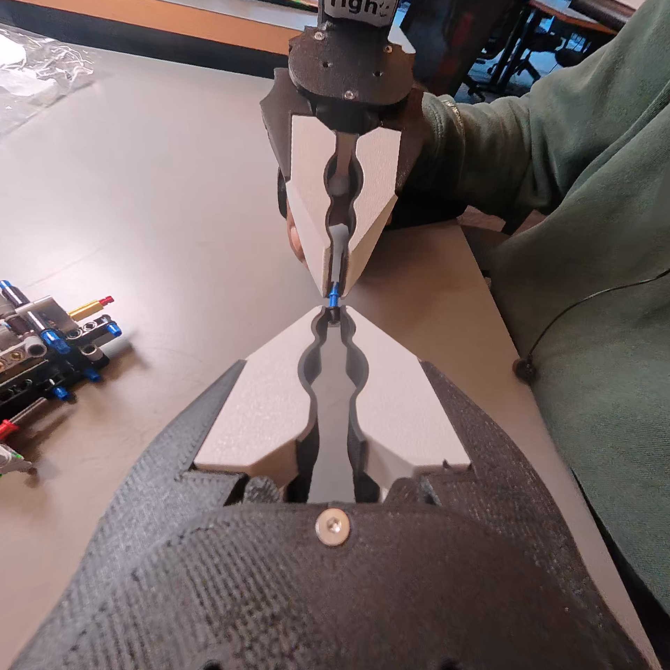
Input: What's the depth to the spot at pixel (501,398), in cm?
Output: approx. 21.3 cm
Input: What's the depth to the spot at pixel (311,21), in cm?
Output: approx. 48.5 cm
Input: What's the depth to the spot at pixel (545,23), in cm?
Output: approx. 281.5 cm
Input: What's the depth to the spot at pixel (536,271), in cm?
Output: approx. 24.3 cm
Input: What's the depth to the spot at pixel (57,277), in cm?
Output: approx. 20.9 cm
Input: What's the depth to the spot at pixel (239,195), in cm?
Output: approx. 29.7 cm
